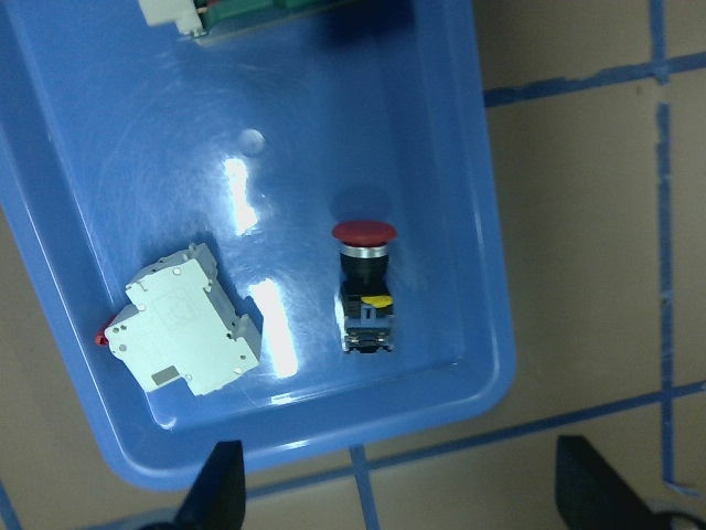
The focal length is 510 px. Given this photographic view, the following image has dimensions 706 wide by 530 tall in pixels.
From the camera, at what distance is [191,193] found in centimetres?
30.4

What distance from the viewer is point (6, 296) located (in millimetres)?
307

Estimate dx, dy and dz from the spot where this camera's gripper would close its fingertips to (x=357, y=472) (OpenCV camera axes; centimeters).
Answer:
(-1.1, 9.2, 21.4)

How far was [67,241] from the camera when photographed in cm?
29.2

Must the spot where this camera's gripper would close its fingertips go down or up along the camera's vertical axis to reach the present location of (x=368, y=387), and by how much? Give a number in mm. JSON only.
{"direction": "down", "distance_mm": 25}

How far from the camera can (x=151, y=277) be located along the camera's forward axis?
27.9 centimetres

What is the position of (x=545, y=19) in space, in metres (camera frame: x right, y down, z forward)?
(0.112, -0.146, 0.302)

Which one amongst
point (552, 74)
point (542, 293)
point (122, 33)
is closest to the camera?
point (122, 33)

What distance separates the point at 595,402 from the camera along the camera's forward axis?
1.250ft

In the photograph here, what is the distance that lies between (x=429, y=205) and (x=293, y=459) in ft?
0.611

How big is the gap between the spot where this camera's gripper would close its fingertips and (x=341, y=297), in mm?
147

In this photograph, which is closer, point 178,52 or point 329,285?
point 178,52

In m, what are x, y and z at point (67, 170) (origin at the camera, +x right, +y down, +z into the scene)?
(-0.165, -0.055, 0.292)

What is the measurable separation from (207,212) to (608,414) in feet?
1.063

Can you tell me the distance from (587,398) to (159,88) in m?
0.356

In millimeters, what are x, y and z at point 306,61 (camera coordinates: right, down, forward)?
(-28, -117, 291)

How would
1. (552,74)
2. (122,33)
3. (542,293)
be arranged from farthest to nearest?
1. (542,293)
2. (552,74)
3. (122,33)

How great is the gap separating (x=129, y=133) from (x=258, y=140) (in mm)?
72

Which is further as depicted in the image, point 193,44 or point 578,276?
point 578,276

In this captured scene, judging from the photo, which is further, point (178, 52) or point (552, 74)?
point (552, 74)

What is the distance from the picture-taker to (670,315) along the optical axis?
0.368 meters

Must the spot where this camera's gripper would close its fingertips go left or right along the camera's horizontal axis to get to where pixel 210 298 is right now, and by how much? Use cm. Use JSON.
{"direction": "left", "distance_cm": 9.5}

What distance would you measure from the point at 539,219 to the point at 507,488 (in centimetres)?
21.0

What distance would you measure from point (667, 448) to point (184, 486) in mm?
363

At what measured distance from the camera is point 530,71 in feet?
1.011

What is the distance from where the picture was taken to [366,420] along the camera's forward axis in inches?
13.29

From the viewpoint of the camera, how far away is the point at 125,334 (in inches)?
11.24
